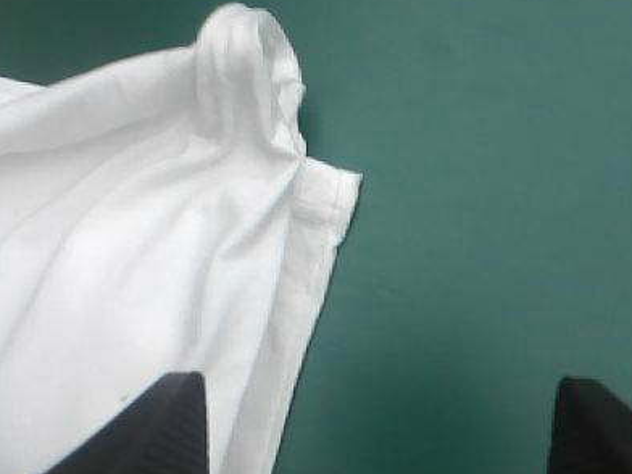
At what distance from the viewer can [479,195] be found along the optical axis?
0.278m

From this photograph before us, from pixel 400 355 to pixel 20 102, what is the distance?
0.166 m

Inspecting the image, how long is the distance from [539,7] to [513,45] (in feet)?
0.058

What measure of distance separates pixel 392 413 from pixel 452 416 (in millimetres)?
20

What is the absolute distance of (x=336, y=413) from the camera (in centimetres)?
27.1

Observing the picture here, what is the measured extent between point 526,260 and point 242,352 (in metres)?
0.102

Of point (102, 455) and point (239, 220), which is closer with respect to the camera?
point (102, 455)

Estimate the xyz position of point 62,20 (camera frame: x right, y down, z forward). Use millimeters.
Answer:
(-96, -82, 310)

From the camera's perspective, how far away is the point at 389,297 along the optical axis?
27.6 centimetres

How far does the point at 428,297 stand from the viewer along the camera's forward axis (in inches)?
10.80

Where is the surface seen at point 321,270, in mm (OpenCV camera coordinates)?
(2, 12, 279)

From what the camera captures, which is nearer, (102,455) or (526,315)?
(102,455)

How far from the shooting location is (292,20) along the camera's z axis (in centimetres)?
29.9

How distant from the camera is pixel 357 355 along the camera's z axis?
0.898 ft

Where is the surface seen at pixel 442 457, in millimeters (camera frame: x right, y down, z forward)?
(42, 73, 265)

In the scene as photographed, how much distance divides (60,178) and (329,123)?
9.8cm

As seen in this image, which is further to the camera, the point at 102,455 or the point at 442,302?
the point at 442,302

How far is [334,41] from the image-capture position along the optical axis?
11.62 inches

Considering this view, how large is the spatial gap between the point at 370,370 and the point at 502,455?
0.170 ft

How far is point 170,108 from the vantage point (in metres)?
0.292

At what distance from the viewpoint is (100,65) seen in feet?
0.995
